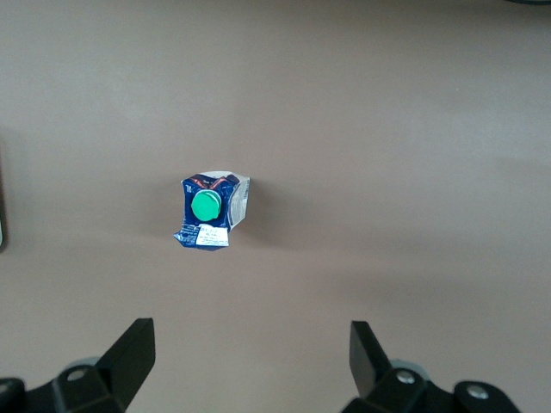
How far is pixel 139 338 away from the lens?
0.13 m

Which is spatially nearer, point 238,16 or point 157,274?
point 238,16

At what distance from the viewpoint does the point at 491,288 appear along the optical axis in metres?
0.59

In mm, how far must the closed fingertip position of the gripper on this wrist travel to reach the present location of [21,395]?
92

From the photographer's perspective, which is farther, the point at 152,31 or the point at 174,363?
the point at 174,363

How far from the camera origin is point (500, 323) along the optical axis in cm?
60.5

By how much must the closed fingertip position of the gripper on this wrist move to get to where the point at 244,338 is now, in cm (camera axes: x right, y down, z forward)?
(-5.1, 18.0, 44.4)

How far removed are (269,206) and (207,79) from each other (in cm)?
22.9

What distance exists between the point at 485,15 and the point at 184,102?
1.628ft

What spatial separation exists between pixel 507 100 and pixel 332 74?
0.953 ft

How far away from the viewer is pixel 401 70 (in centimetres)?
53.1

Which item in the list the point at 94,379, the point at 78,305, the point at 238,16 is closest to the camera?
the point at 94,379

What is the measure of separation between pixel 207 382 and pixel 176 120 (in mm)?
479

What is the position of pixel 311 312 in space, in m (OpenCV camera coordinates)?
(0.060, 0.189, 0.600)

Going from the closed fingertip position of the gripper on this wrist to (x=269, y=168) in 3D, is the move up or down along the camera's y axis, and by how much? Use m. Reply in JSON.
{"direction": "up", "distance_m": 0.126}

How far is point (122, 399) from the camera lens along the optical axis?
0.405 ft

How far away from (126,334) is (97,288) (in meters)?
0.53

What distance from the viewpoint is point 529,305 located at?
59.9 cm

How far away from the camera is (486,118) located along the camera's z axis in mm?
544

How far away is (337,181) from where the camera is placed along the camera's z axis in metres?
0.56

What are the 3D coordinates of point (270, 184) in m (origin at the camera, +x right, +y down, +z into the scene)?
(-0.012, -0.039, 0.561)

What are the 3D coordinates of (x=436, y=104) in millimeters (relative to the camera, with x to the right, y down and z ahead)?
(260, -169, 540)

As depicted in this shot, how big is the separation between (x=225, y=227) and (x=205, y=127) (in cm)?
24.0

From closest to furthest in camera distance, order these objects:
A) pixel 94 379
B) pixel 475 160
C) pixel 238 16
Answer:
1. pixel 94 379
2. pixel 238 16
3. pixel 475 160

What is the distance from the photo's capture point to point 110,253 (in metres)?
0.58

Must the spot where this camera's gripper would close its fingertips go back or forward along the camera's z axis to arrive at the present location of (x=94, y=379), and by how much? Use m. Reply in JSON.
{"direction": "back", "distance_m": 0.057}

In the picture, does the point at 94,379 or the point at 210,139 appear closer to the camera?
the point at 94,379
